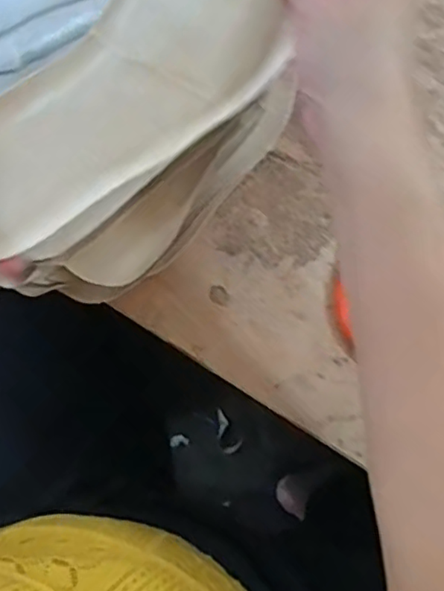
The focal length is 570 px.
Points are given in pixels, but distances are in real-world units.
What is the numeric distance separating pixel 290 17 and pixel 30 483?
467 mm

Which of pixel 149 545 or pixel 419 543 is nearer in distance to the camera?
pixel 419 543

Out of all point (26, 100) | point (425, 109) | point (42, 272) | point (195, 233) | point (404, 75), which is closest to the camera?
point (404, 75)

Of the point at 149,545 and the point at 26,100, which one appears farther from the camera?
the point at 149,545

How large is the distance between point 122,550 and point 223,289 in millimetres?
171

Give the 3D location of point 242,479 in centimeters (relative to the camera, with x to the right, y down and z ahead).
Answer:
(3.0, 30.6, 102.4)

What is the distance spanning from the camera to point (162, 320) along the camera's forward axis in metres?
0.386

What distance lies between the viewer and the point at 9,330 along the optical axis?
1.867 ft

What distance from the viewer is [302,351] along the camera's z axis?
0.395 meters

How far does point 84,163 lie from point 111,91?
0.041 m

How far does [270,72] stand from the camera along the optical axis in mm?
292

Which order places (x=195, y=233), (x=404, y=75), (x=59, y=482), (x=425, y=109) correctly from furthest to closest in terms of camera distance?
(x=59, y=482)
(x=425, y=109)
(x=195, y=233)
(x=404, y=75)

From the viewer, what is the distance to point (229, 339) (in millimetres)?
392

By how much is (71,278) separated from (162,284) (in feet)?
0.216

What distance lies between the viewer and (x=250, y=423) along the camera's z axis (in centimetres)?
109.2

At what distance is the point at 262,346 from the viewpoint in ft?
1.293

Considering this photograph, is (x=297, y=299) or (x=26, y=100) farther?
(x=297, y=299)

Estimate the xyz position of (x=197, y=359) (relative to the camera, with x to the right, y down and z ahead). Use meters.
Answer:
(-0.017, 0.041, 0.389)

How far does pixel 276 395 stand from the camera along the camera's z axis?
0.389 meters

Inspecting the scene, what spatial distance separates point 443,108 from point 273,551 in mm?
411

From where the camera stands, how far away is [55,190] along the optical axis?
0.289m

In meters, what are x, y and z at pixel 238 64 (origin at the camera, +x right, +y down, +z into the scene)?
(0.009, -0.123, 0.295)

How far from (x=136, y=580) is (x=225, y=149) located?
26.8 centimetres
